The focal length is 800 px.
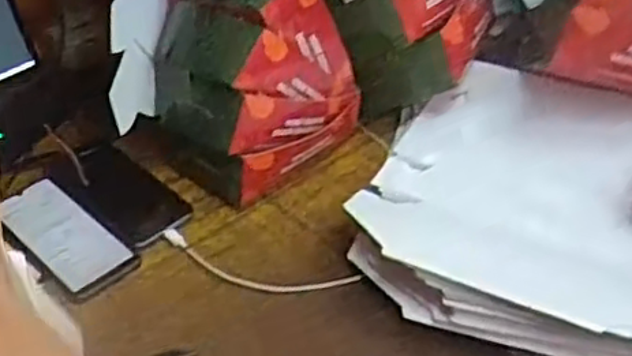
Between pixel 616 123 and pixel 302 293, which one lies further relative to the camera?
pixel 616 123

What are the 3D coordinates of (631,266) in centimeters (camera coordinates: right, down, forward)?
(26.5, 7.9, 76.2)

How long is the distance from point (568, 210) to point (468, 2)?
0.779 feet

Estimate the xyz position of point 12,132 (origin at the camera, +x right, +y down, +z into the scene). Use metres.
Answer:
(-0.338, -0.053, 0.853)

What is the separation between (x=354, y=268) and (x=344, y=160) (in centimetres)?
16.7

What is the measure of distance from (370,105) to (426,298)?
0.29m

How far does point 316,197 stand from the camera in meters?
0.82

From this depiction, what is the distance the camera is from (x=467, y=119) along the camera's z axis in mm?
895

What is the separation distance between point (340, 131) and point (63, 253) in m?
0.32

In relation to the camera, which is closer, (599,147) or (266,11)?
(266,11)

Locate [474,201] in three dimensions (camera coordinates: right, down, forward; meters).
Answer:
(0.158, 0.026, 0.886)

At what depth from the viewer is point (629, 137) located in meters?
0.84

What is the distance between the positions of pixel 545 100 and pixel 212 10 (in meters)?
0.34

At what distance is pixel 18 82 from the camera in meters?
0.87

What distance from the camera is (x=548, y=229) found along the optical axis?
0.83 meters

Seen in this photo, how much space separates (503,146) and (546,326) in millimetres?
264

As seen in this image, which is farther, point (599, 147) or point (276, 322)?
point (599, 147)

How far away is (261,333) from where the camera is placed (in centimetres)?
69.8

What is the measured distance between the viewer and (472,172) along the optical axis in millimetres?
887

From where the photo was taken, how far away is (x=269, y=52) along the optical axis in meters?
0.74

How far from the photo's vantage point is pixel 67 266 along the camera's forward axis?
72.5 centimetres
